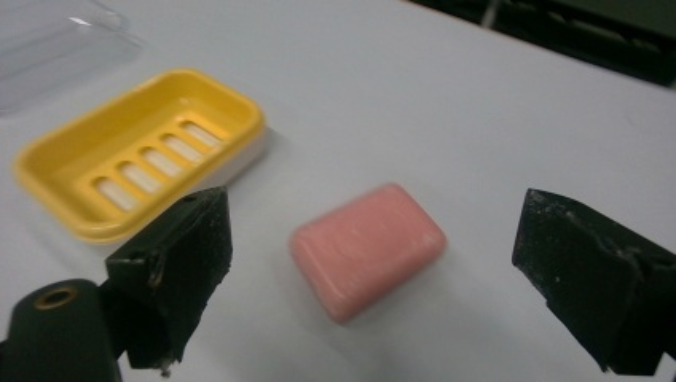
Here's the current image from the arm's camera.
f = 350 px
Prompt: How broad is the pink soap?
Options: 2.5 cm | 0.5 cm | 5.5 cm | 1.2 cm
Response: 5.5 cm

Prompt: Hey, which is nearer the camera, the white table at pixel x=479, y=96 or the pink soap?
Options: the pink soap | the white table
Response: the pink soap

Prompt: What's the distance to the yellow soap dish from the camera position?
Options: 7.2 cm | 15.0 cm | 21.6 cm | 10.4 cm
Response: 21.6 cm

